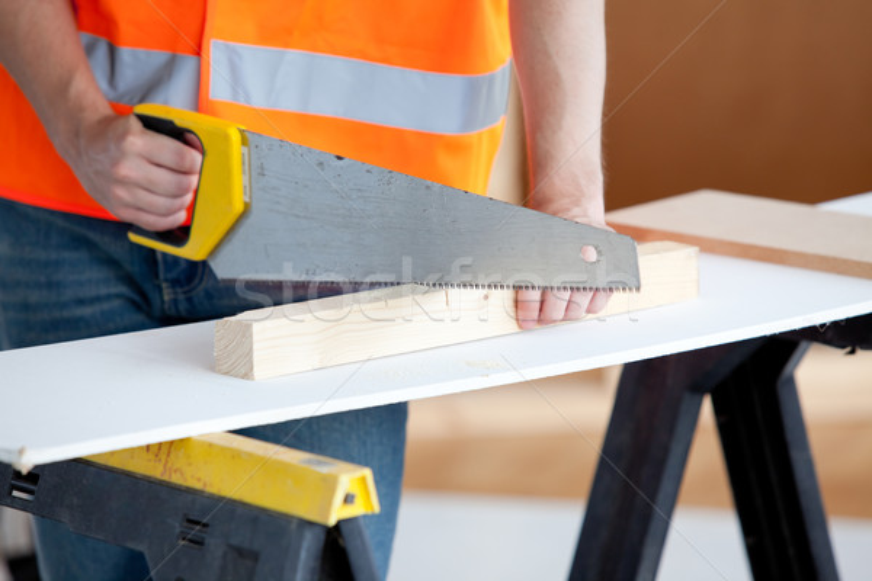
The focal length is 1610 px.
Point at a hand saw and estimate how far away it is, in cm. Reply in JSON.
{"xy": [365, 222], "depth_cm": 130.0}
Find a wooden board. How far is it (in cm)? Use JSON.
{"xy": [412, 321], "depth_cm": 132.5}
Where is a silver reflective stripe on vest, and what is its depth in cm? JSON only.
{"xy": [358, 87], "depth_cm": 141.5}
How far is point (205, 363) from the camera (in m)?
1.29
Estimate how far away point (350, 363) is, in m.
1.30
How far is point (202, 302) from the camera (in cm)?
141.0
